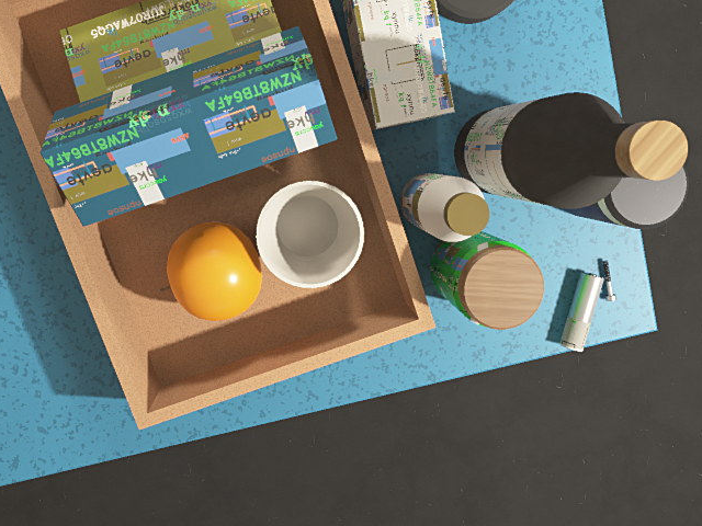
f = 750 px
The range from the camera to the jar near column 488, row 279 is 58cm.
The range from the camera to the cup near column 309, row 233 is 67cm.
The range from the camera to the bottle near column 444, row 206 is 54cm.
The range from the camera to pixel column 86, row 151 is 53cm.
The range from the camera to pixel column 370, row 9 is 58cm.
The range from the camera to pixel column 495, row 58 is 67cm.
